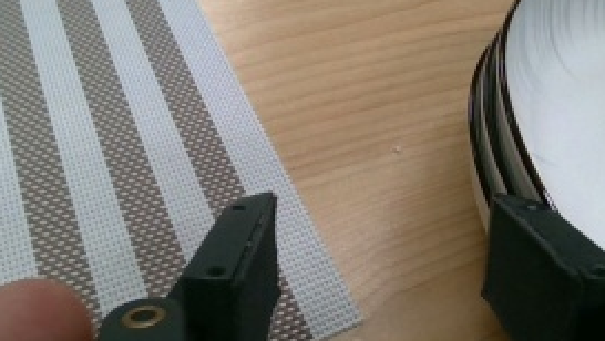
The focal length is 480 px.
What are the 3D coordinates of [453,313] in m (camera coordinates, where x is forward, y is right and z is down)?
(0.131, 0.043, 0.041)

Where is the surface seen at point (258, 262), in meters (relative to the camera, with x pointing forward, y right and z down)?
(0.084, -0.008, 0.016)

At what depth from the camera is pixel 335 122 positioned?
0.550 ft

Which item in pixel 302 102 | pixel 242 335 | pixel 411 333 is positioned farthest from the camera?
pixel 302 102

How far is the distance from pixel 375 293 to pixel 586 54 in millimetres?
116

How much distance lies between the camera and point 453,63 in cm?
19.5

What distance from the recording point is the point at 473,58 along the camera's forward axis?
0.20 m

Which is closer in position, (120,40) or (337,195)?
(337,195)

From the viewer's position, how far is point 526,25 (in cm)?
14.5

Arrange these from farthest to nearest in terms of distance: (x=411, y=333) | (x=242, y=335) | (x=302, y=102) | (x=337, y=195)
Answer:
(x=302, y=102), (x=337, y=195), (x=411, y=333), (x=242, y=335)

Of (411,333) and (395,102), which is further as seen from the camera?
(395,102)

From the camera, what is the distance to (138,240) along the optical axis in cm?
13.2

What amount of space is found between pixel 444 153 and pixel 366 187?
0.03 m

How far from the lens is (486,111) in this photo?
102 mm

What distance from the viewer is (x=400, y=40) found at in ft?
0.65

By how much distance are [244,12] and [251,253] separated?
13.9 cm

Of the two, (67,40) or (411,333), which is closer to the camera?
(411,333)

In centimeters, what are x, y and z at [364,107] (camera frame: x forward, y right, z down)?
(17.4, 2.3, -2.2)

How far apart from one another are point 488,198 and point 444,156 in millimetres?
71

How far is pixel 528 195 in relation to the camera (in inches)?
3.49

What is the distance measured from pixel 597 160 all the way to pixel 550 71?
3.4cm

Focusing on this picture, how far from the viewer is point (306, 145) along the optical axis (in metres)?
0.16

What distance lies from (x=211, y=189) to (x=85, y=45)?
0.07m
